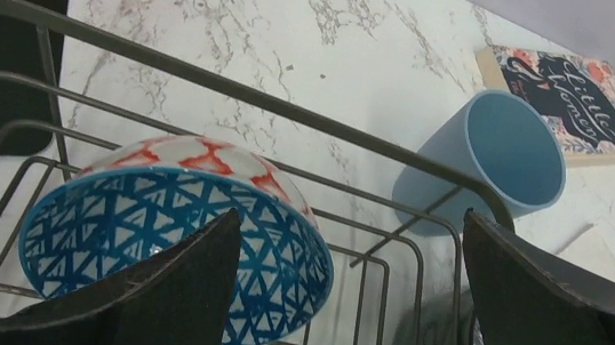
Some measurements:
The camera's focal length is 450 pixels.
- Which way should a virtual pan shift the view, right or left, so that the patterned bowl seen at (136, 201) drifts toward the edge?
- right
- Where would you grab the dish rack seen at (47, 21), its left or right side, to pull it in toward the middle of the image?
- right
